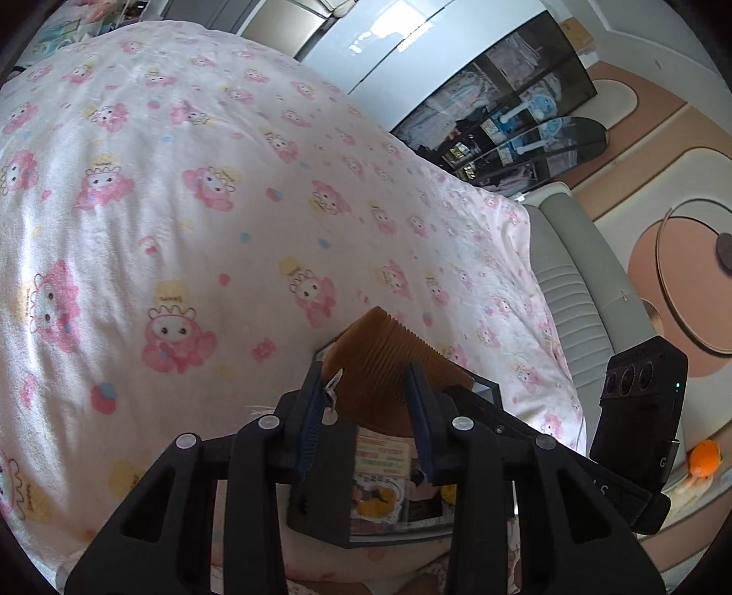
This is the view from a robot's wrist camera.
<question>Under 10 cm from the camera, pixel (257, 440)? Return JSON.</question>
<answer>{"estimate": true}</answer>
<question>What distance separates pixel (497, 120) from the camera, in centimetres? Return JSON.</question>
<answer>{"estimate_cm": 155.6}</answer>
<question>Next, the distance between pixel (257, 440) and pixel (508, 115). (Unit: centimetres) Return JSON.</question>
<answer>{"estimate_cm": 224.3}</answer>
